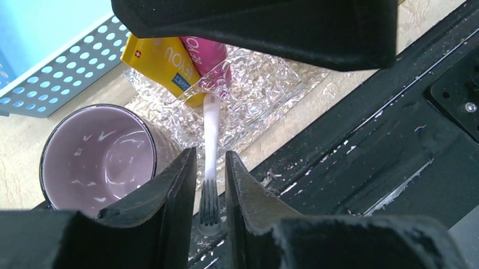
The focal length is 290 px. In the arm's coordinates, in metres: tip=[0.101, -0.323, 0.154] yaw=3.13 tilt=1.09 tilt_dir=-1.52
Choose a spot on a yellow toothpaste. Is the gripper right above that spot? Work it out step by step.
Yellow toothpaste: pixel (156, 55)
Spot straight below the gripper: (233, 169)
Offset right in the image ≈ -0.038 m
Offset up in the image ≈ 0.063 m
Image right, in the arm's axes = (cos(yaw), sin(yaw)) = (cos(3.13), sin(3.13)) = (-1.000, 0.012)
Image up, in the arm's axes = (-sin(yaw), cos(yaw)) = (-0.012, -1.000)
Move = offset right * image right + offset up * image up = -0.038 * (-1.000, 0.012) + 0.063 * (-0.012, -1.000) = (0.037, -0.063) m
New position = tip + move = (0.101, -0.323) + (0.037, -0.063) = (0.138, -0.386) m
Distance to move = sqrt(0.037^2 + (-0.063)^2) = 0.073 m
Lined up (within 0.02 m)? 0.073 >= 0.02, so no
